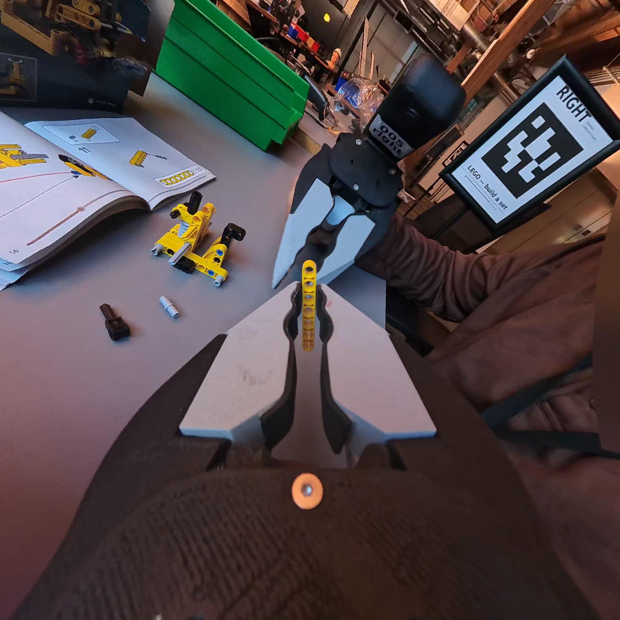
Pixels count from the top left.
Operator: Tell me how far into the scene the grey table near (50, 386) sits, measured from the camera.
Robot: Maybe 11.8 cm.
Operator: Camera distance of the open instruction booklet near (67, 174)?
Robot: The camera is 16.0 cm from the open instruction booklet near (67, 174).
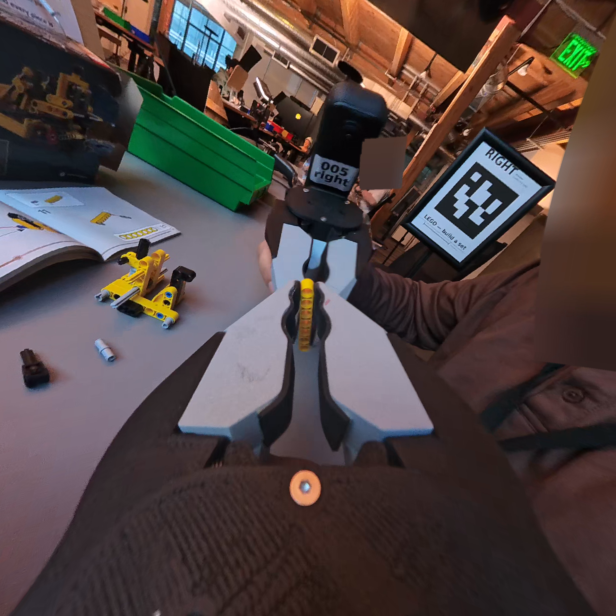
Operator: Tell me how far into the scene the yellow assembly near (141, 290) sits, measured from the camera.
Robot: Maybe 20.3 cm.
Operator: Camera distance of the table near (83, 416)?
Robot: The camera is 13.3 cm from the table near (83, 416).
